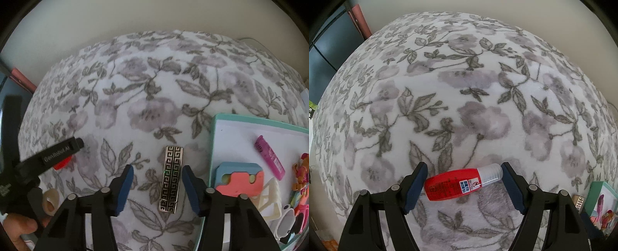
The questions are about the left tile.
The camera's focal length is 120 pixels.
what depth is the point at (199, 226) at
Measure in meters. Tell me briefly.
The depth of the point at (199, 226) is 0.114 m.

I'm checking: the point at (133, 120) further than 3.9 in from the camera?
yes

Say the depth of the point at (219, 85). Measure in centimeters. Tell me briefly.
The distance from the camera to the point at (219, 85) is 16.4 cm.

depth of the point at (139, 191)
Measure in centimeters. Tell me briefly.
From the lens, the point at (139, 191) is about 14.4 cm away.

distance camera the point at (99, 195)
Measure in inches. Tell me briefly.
Seen from the camera, the point at (99, 195) lies at a depth of 2.7 in.

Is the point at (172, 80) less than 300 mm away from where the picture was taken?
yes

